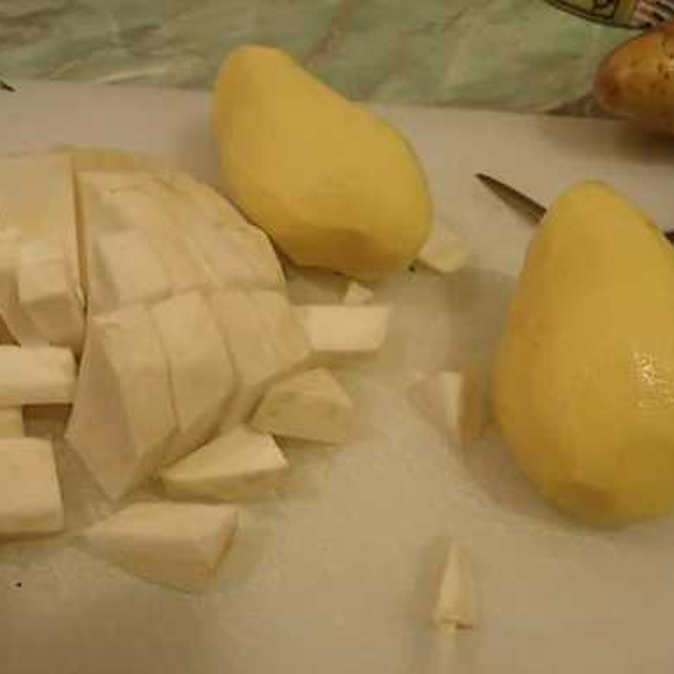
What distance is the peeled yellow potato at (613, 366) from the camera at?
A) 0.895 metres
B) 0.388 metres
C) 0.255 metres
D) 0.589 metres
B)

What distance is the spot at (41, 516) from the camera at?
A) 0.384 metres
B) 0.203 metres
A)

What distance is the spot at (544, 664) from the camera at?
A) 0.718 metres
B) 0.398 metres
B)

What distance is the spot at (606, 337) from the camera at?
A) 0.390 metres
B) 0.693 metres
A)

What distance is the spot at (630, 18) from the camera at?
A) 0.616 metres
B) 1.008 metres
A)

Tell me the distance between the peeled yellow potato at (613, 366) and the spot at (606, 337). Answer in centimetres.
0.8 centimetres

